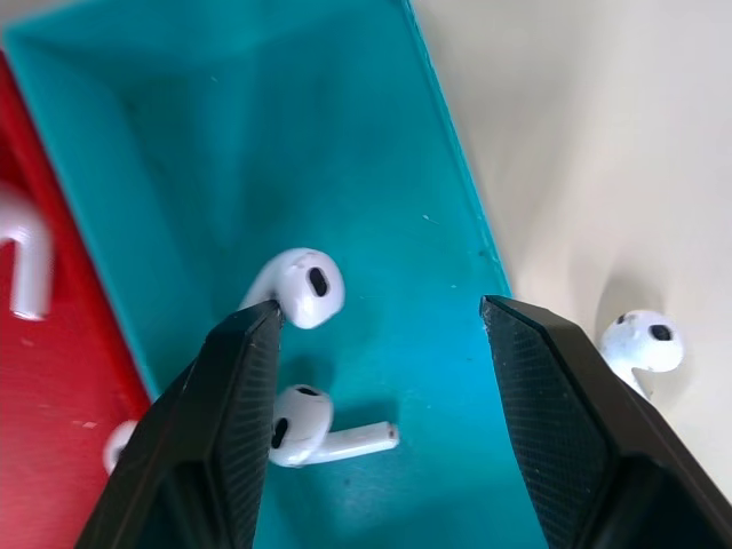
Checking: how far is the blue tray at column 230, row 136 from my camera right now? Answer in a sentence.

That's 137 millimeters.

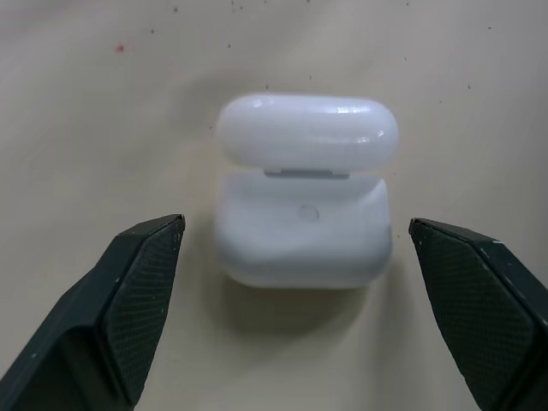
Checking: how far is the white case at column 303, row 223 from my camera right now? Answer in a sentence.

That's 93 millimeters.

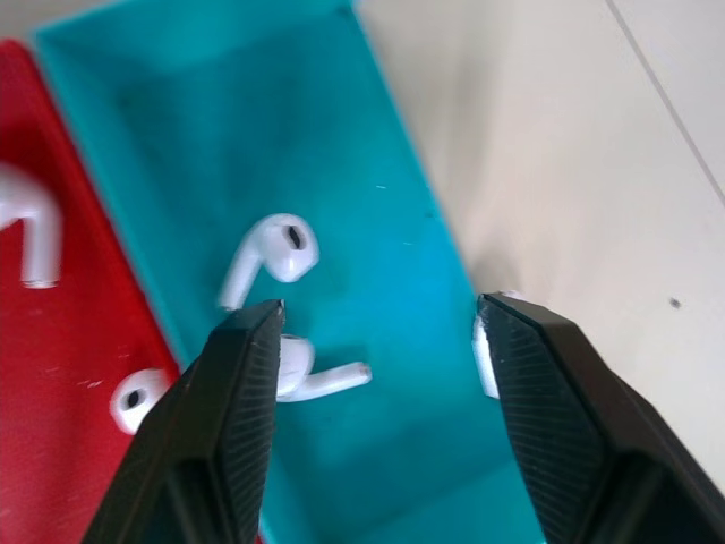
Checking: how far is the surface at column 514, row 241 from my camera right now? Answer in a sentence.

That's 164 millimeters.

